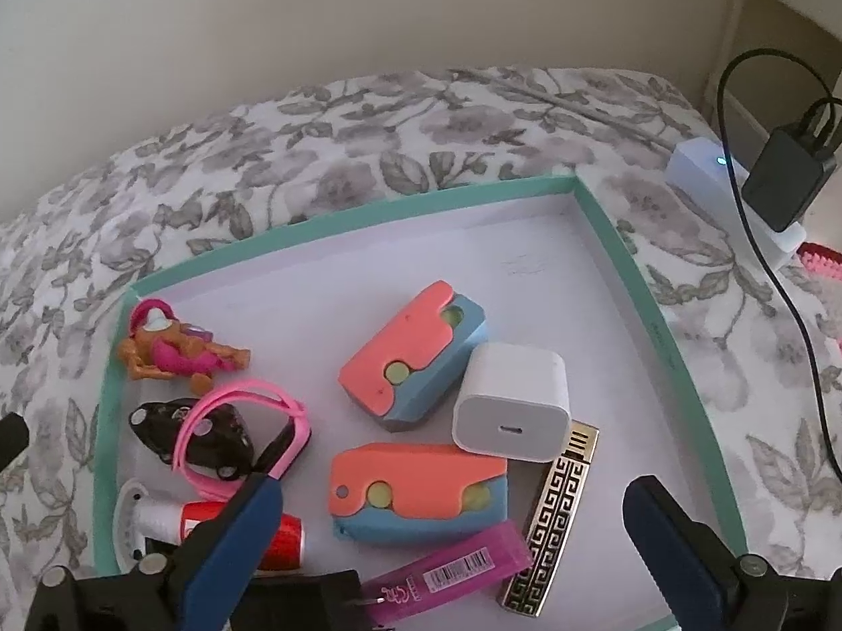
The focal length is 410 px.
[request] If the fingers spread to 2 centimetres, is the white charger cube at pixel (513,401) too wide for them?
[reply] Yes.
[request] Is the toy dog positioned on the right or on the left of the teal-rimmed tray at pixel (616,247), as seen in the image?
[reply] left
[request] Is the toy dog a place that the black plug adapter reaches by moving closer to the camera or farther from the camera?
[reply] farther
